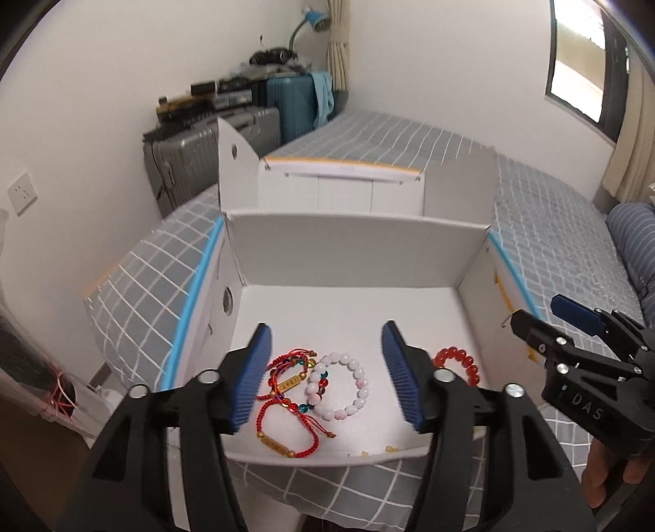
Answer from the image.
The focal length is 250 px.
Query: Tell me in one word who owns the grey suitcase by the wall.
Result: Unknown
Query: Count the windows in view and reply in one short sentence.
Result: There is one window in view.
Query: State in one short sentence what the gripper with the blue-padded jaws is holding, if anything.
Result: The gripper isn't holding anything.
Query: In this picture, how far from the camera is the surface at x=134, y=129, in centimetres? Return JSON.
Result: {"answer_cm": 53.2}
Query: What's the range from the camera to the open white cardboard box at x=356, y=242, in centimetres? Return JSON.
Result: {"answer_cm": 29.8}
